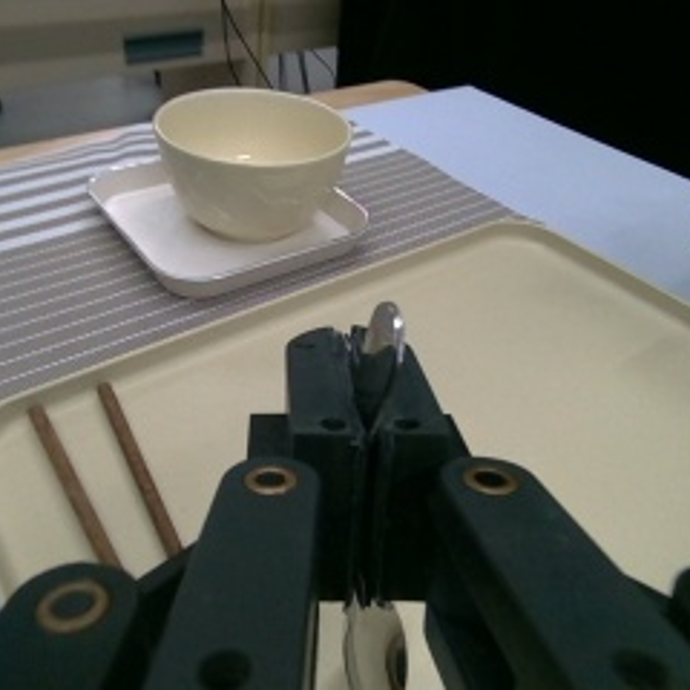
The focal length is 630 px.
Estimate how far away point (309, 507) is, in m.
0.068
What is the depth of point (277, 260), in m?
0.361
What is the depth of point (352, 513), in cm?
8.4
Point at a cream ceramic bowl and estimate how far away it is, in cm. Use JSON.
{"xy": [254, 142], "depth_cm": 43.3}
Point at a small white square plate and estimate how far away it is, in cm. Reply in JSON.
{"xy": [205, 265], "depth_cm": 37.7}
